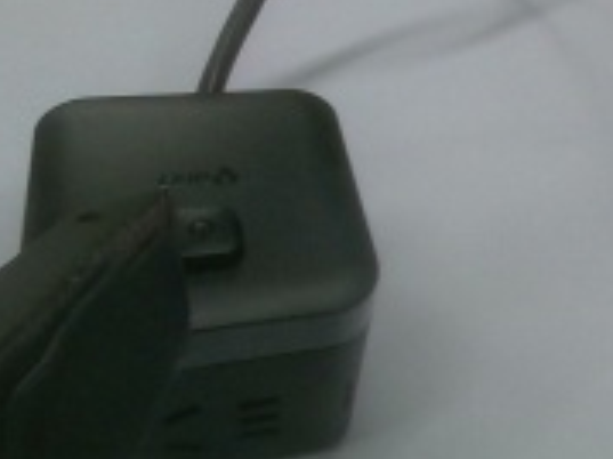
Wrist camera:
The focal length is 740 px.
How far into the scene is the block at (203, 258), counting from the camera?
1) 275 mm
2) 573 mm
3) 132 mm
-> 3
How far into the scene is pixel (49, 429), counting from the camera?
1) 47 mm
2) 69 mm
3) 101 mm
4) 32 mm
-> 2
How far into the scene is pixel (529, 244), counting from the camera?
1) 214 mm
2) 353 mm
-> 1
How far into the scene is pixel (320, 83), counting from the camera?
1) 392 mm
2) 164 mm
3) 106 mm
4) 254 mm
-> 4
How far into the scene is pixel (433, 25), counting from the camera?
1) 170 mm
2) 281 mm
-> 2
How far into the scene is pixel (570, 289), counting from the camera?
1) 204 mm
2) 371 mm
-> 1
